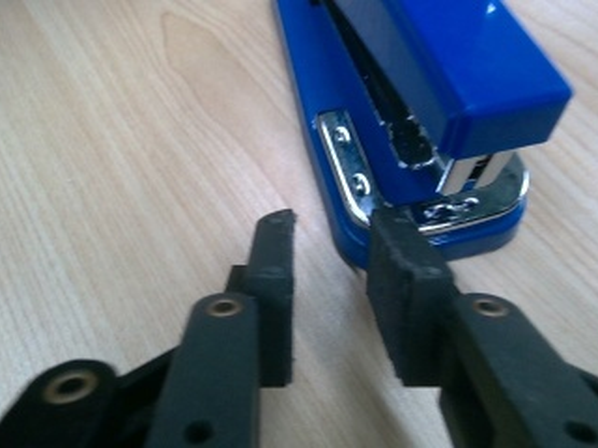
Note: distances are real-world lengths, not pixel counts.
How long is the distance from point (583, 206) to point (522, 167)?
0.032 meters

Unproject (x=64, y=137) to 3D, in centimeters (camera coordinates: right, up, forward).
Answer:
(-8.4, 3.1, 14.5)

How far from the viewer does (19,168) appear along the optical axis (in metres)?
0.139

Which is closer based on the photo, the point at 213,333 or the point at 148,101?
the point at 213,333

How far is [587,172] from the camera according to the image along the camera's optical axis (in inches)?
5.27

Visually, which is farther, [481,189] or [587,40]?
[587,40]

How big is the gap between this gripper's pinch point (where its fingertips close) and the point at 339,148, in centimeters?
3.2

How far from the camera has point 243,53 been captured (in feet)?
0.534

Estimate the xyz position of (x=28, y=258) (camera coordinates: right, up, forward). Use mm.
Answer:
(-83, -11, 123)

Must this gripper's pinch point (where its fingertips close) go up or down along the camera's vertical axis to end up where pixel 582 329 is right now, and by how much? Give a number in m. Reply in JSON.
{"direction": "down", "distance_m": 0.021}

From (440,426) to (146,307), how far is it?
85mm

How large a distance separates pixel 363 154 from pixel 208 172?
5.2cm

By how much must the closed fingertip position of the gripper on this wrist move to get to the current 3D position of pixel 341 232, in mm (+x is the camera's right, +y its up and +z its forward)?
(3, 6, 6)

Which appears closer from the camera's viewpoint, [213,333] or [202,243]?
[213,333]

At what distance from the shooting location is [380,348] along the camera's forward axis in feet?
0.360

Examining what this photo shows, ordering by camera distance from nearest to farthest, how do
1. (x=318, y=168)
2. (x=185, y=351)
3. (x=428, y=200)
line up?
1. (x=185, y=351)
2. (x=428, y=200)
3. (x=318, y=168)

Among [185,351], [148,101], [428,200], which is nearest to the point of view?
[185,351]

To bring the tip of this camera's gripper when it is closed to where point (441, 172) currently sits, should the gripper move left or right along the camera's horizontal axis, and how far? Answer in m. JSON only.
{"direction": "right", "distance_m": 0.026}

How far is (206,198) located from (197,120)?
3.4 cm

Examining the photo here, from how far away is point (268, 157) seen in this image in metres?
0.139

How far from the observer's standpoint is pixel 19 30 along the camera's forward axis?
0.566 ft

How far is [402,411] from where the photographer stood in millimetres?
102

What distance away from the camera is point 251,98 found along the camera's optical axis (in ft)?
0.498

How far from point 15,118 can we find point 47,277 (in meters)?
0.069

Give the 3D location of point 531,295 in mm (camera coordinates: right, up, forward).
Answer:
(66, -21, 115)

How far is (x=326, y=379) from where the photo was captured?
106 millimetres

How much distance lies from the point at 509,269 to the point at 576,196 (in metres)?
0.037
